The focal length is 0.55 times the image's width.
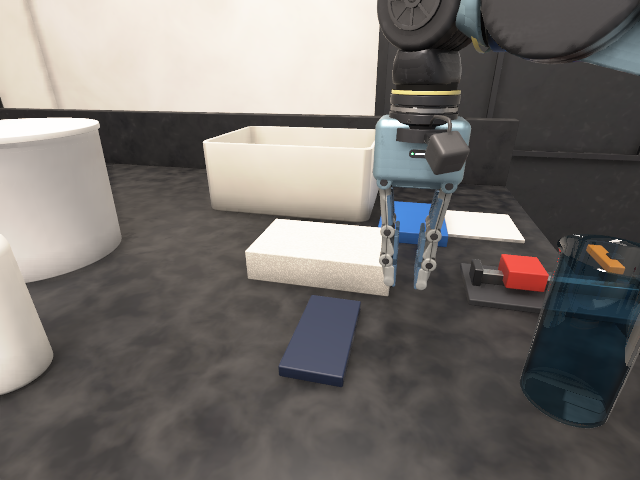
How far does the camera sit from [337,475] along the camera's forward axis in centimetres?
29.1

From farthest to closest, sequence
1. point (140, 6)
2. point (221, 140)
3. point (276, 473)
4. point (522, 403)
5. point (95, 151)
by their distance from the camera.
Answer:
1. point (140, 6)
2. point (221, 140)
3. point (95, 151)
4. point (522, 403)
5. point (276, 473)

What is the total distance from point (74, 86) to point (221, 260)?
169.1cm

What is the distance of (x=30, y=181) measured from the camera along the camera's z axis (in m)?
0.515

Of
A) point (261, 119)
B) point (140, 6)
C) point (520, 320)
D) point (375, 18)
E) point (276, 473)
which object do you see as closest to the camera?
point (276, 473)

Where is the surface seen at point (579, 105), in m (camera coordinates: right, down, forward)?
(0.878, -0.455, 1.219)

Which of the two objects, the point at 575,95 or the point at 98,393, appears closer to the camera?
the point at 98,393

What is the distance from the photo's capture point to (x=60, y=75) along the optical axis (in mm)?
1731

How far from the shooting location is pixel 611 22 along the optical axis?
0.691ft

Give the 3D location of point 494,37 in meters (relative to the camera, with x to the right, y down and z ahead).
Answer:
(0.121, -0.141, 0.250)

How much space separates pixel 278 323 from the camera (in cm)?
46.9

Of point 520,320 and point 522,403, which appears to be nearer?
point 522,403

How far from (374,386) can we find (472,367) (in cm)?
11.5

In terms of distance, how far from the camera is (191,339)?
1.446 feet

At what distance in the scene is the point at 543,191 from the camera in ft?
4.444

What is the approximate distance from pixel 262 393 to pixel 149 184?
88.5cm

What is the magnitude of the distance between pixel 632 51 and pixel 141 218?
2.755 ft

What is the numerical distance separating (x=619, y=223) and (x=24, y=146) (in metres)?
1.740

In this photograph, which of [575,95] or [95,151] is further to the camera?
[575,95]

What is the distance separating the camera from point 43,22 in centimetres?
164.1

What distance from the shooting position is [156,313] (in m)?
0.489

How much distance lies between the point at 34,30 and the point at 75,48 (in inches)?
8.34

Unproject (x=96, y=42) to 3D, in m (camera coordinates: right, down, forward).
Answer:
(-1.006, -0.889, 1.622)
